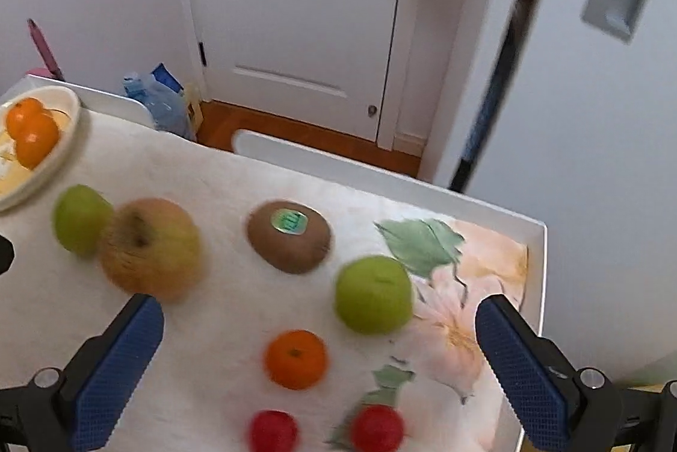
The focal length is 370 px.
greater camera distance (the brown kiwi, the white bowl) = the white bowl
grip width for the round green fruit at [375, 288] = 1.8 inches
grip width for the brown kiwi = 2.4 inches
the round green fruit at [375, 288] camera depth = 8.2 inches
